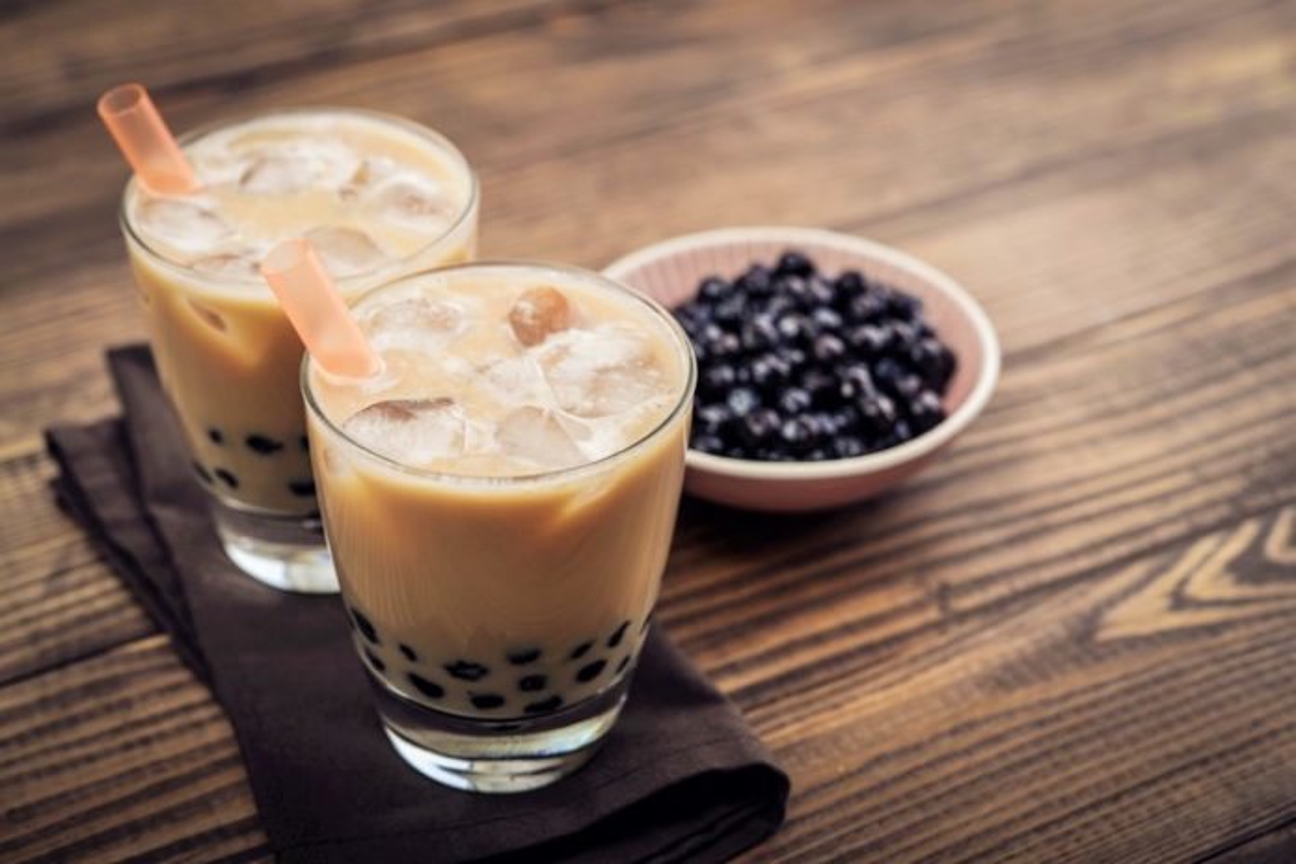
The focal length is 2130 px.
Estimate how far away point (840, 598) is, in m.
0.541
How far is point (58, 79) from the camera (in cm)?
74.4
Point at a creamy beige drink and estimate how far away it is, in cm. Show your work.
Position in the image: (501, 488)
Opposite edges: (468, 783), (527, 265)
Size in pixels = √((527 − 468)² + (783 − 265)²) = 521 px
Actual size ≈ 11.2 cm
Distance from the camera = focal length × actual size / size in pixels = 2130 × 11.2 / 521 = 45.8 cm
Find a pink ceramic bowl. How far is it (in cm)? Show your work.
Position in the image: (831, 257)
Opposite edges: (630, 254), (958, 432)
Size in pixels = √((958 − 630)² + (432 − 254)²) = 373 px
Actual size ≈ 10.4 cm
Distance from the camera = focal length × actual size / size in pixels = 2130 × 10.4 / 373 = 59.4 cm
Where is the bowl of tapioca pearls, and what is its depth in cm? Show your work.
Position in the image: (816, 362)
Opposite edges: (607, 272), (980, 410)
Size in pixels = √((980 − 607)² + (410 − 272)²) = 398 px
Actual size ≈ 10.9 cm
Distance from the camera = focal length × actual size / size in pixels = 2130 × 10.9 / 398 = 58.3 cm
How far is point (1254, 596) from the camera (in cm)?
53.5
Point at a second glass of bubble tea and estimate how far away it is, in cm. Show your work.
Position in the image: (235, 313)
Opposite edges: (224, 548), (321, 108)
Size in pixels = √((321 − 224)² + (548 − 108)²) = 451 px
Actual size ≈ 10.9 cm
Distance from the camera = focal length × actual size / size in pixels = 2130 × 10.9 / 451 = 51.5 cm
